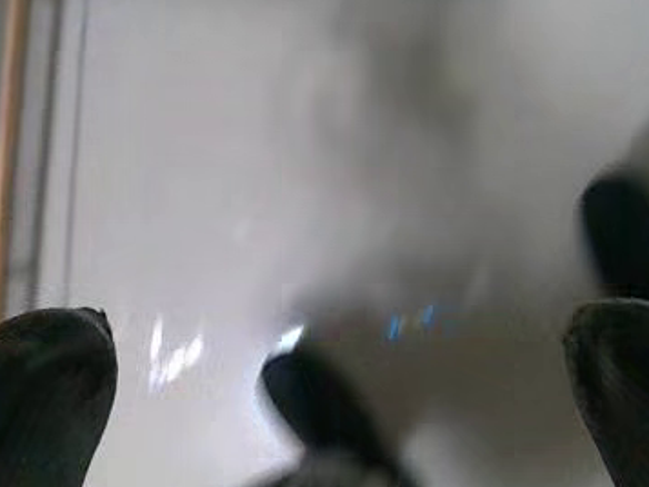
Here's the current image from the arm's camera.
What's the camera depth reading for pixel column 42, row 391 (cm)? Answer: 7.5
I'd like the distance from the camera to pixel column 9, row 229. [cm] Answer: 62.1
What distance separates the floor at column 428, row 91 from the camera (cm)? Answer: 63.7
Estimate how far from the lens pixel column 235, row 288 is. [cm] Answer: 63.8
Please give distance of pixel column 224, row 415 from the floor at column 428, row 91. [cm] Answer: 32.8
